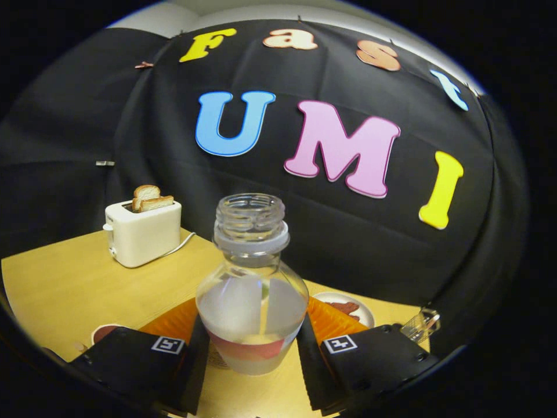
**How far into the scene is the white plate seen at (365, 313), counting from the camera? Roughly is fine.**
15 inches.

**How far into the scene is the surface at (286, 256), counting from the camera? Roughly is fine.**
26 inches.

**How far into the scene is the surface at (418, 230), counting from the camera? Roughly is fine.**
21 inches.

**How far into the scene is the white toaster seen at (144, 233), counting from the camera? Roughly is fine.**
15 inches.

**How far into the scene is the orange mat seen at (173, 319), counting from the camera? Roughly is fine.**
3 inches.

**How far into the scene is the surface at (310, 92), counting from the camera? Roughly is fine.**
22 inches.

